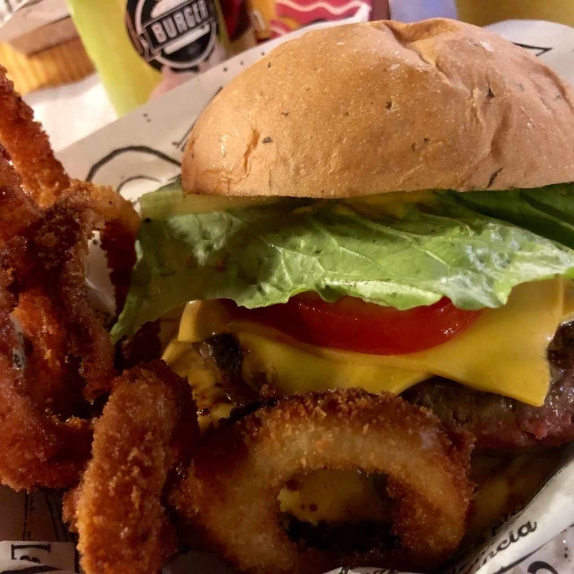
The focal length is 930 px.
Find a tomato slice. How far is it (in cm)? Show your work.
Pixel: (363, 323)
Edges: (236, 316), (468, 326)
Span in pixels = sqrt((468 - 236)^2 + (326 - 316)^2) = 232 px
Actual span: about 6.0 cm
Distance = focal length * actual span / span in pixels = 930 * 6.0 / 232 = 24.1 cm
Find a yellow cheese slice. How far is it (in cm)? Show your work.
Pixel: (458, 358)
Edges: (182, 338), (547, 344)
Span in pixels = sqrt((547 - 182)^2 + (344 - 338)^2) = 365 px
Actual span: about 9.3 cm
Distance = focal length * actual span / span in pixels = 930 * 9.3 / 365 = 23.7 cm
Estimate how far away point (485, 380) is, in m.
0.23
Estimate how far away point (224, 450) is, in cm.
22.1
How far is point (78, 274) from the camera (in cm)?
23.9
